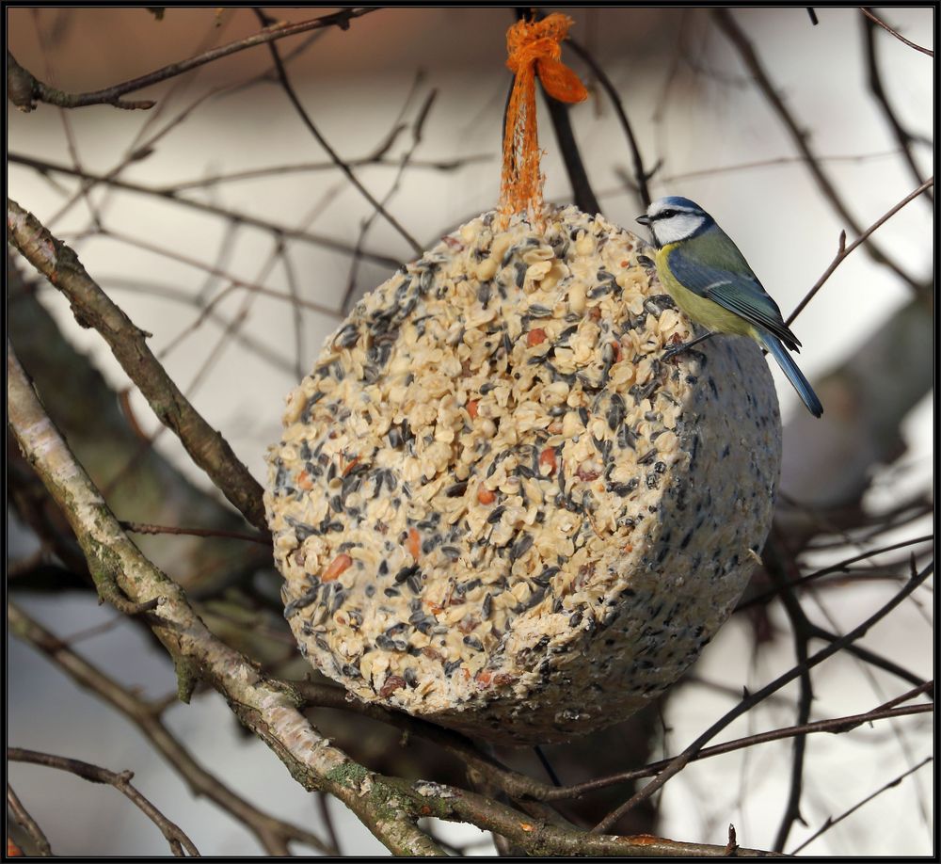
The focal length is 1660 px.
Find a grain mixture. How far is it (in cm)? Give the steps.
Position in the image: (521, 486)
Endpoints: (371, 696), (657, 286)
Span in the image = sqrt((657 - 371)**2 + (696 - 286)**2) = 500 px
Physical span ~ 20.6 cm
Distance from the camera = focal length * physical span / span in the image = 1660 * 20.6 / 500 = 68.4 cm
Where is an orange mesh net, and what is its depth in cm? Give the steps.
Position in the image: (520, 110)
Endpoints: (503, 227), (547, 16)
Span in the image = sqrt((547 - 503)**2 + (227 - 16)**2) = 216 px
Physical span ~ 8.9 cm
Distance from the camera = focal length * physical span / span in the image = 1660 * 8.9 / 216 = 68.4 cm
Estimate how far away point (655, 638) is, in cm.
65.3
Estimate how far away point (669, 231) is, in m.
0.69
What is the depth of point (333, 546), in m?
0.72
